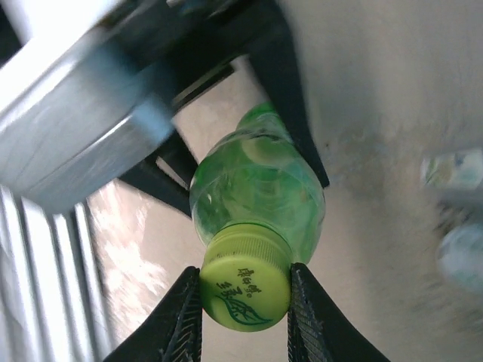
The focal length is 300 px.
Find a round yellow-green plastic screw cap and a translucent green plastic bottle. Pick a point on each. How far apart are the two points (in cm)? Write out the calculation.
Round yellow-green plastic screw cap: at (245, 283), depth ≈ 7.8 cm
Translucent green plastic bottle: at (260, 207), depth ≈ 10.9 cm
Gap in the image plane ≈ 1.8 cm
Depth gap = 10.9 − 7.8 = 3.1 cm
Distance = √(gap in the image plane² + depth gap²) = √(1.8² + 3.1²) = 3.6 cm
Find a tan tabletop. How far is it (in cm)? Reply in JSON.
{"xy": [377, 75], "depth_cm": 33.0}
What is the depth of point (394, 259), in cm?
32.3
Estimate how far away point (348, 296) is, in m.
0.32
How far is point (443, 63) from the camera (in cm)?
33.3
